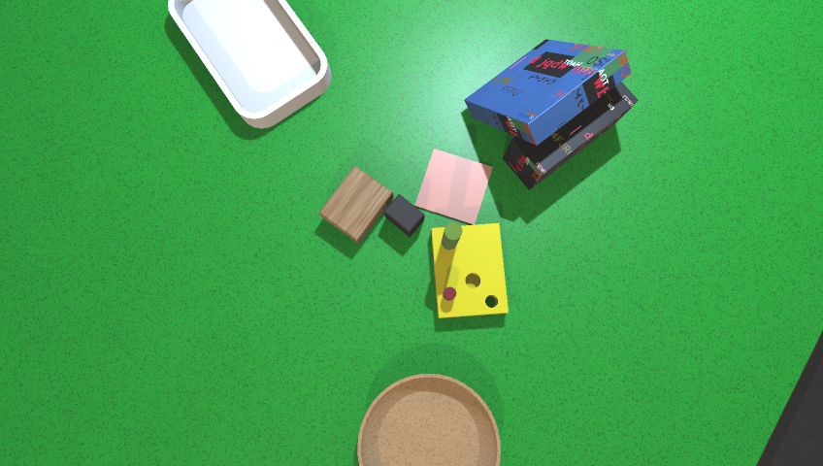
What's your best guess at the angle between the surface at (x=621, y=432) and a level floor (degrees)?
0°
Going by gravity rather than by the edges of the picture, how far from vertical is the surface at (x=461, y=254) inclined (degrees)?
90°
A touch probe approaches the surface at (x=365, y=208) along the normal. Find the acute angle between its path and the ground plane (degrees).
90°
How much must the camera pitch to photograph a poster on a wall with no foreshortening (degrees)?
80°
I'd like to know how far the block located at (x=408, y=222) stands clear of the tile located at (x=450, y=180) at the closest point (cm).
0.5 centimeters
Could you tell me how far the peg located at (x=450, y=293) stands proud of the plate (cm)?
1.4 centimeters
